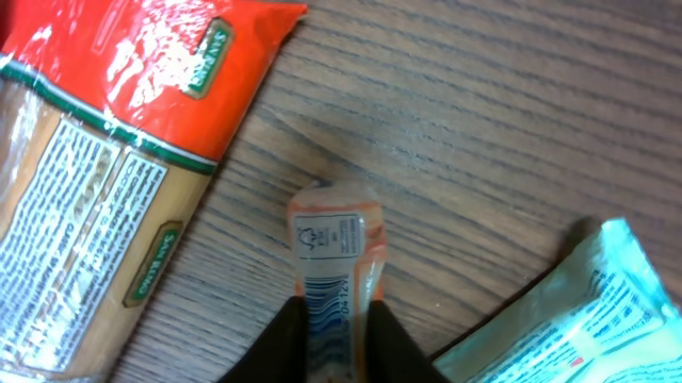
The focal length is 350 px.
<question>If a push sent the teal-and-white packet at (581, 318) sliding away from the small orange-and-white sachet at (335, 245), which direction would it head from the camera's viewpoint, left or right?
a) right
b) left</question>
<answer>a</answer>
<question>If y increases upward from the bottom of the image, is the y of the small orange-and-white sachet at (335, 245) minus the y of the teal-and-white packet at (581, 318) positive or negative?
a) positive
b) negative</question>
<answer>a</answer>
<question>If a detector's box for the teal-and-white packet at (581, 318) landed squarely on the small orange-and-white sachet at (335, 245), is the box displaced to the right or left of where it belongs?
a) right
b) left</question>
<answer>b</answer>
